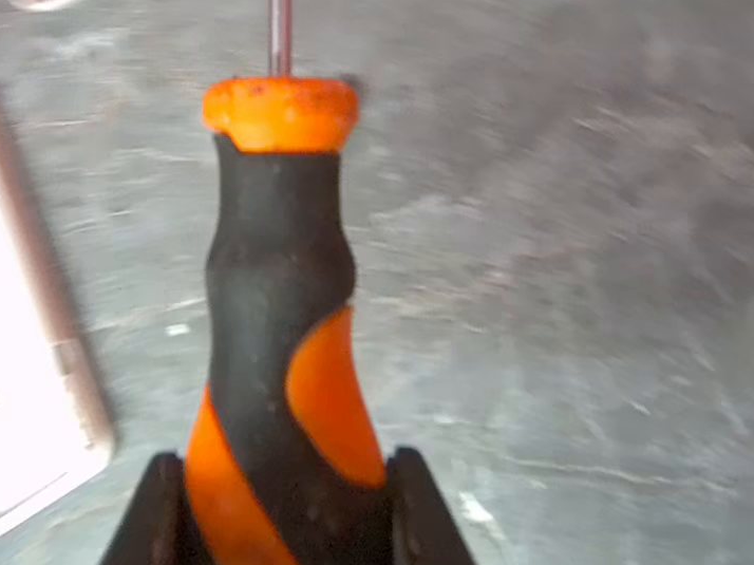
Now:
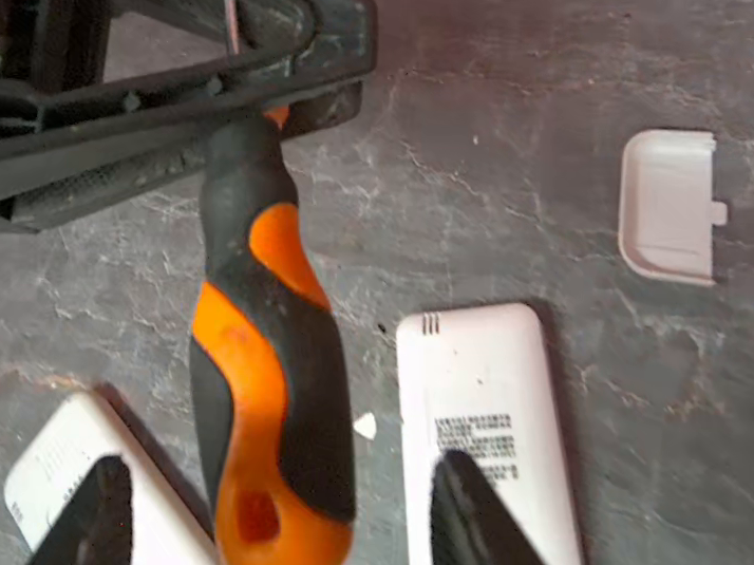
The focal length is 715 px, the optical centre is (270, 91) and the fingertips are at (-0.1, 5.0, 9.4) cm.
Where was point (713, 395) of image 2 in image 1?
[122, 85]
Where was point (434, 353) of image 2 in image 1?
out of view
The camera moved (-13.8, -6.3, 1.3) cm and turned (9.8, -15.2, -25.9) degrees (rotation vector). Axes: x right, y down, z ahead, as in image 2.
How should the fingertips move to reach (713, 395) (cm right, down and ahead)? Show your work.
In image 1: (122, 85)
Lens distortion: small
With the camera's turn undone = (122, 85) rotated by (-9.8, 15.2, 25.9) degrees = (297, 182)
Disparity in x = 297 - 713 = -416 px
Pixels from centre = 297 - 270 = 27 px
Depth = (focal length · move right - pixels from centre · move ahead) / disparity = (715 · (-13.8) - 27 · 1.3) / (-416) = (-9867 - 35.1) / (-416) = -9902.1 / (-416) = 23.8 cm
Right of the camera ≈ 14.8 cm
Down from the camera ≈ 9.5 cm
Offset = (right, down, depth) - fingertips = (14.8, 9.5, 23.8) - (-0.1, 5.0, 9.4) = (14.9, 4.5, 14.4) cm
Would the fingertips close on that exact spot? no
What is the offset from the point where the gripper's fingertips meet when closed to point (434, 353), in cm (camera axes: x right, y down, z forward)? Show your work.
In image 1: out of view, so can't triangulate
Depth ≈ 26.3 cm
Right of the camera ≈ 6.1 cm
Down from the camera ≈ 9.0 cm
Offset = (right, down, depth) - fingertips = (6.1, 9.0, 26.3) - (-0.1, 5.0, 9.4) = (6.2, 4.0, 16.9) cm
Would the fingertips close on that exact spot? no
